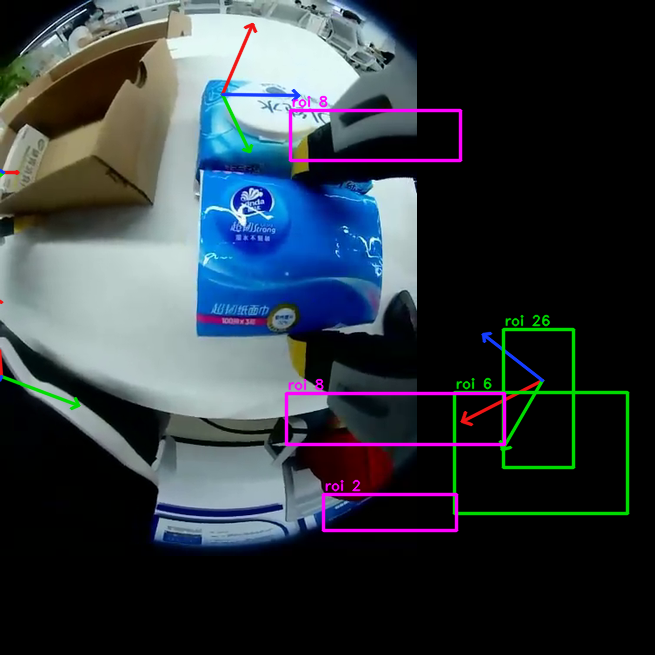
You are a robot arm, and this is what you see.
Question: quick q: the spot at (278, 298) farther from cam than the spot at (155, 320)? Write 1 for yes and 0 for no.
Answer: 0

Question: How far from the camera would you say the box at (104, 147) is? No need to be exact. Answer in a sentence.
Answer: Measured from the camera, the box at (104, 147) is 7 centimeters away.

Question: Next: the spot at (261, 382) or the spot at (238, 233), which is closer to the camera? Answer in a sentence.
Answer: Between the spot at (261, 382) and the spot at (238, 233), the one more in the foreground is the spot at (238, 233).

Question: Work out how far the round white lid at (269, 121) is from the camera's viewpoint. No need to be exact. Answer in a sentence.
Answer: By my estimate, the round white lid at (269, 121) is 8 centimeters from the camera.

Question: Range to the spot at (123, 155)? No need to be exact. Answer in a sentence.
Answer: The spot at (123, 155) has a depth from the camera of 9 centimeters.

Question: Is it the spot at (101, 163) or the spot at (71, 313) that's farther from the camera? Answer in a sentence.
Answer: Comparing how far the spot at (101, 163) and the spot at (71, 313) are from the camera, the farther is the spot at (71, 313).

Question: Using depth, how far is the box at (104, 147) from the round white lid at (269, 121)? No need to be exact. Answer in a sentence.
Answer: The actual distance between the box at (104, 147) and the round white lid at (269, 121) is close to 9 centimeters.

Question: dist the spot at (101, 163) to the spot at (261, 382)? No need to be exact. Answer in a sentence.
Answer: The spot at (261, 382) lies at a distance from the spot at (101, 163) of about 22 centimeters.

